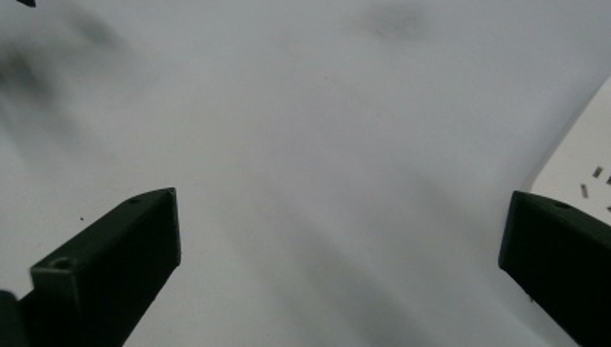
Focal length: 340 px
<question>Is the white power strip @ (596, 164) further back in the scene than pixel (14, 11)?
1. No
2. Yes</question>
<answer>1. No</answer>
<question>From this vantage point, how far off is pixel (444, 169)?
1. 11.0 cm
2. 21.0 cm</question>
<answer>2. 21.0 cm</answer>
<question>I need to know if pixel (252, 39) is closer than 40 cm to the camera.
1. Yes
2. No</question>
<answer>1. Yes</answer>
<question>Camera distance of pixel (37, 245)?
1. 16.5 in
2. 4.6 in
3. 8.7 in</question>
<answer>3. 8.7 in</answer>
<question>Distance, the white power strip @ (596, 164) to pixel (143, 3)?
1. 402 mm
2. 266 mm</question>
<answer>1. 402 mm</answer>
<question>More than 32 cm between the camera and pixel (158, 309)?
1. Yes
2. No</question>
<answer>2. No</answer>
